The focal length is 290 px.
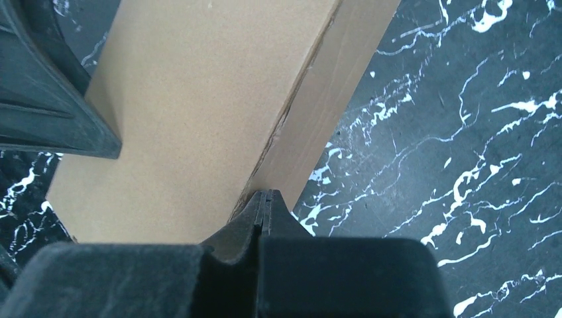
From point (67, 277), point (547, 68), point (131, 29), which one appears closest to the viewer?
point (67, 277)

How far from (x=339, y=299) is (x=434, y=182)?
10.28 inches

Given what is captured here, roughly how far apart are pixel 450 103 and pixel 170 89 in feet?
0.746

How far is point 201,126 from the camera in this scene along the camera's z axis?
157 mm

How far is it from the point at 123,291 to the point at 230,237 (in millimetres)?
53

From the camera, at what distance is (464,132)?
24.9 centimetres

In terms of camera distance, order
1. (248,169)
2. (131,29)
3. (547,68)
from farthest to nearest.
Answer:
(547,68) > (131,29) > (248,169)

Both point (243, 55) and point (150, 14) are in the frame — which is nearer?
point (243, 55)

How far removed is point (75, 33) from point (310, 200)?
28.7cm

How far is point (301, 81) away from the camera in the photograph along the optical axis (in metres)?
0.135

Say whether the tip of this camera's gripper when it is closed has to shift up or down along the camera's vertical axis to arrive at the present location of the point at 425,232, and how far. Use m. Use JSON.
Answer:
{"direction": "down", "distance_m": 0.047}

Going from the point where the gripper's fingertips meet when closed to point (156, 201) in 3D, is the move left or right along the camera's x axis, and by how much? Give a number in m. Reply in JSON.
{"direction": "left", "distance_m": 0.066}

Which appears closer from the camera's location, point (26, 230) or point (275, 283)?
point (275, 283)

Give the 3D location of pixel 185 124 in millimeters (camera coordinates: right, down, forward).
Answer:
(-54, -21, 162)

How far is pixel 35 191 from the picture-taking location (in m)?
0.305

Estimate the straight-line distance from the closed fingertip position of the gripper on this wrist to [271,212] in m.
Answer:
0.042

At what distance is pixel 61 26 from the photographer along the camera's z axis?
0.286 m

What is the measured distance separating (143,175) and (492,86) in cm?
28.3

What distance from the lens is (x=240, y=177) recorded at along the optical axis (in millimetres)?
142

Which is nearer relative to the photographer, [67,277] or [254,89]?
[67,277]

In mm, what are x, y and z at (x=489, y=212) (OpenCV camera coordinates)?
(184, 45, 252)

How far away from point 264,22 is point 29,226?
1.132 ft

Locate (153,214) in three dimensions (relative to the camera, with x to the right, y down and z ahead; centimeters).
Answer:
(-7.6, 3.1, 16.9)

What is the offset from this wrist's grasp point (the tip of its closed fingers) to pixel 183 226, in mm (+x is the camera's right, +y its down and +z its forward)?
(-46, 18, 8)

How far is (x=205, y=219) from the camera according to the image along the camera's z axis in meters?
0.150

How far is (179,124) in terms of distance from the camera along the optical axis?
0.165m

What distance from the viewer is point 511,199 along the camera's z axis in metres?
0.249
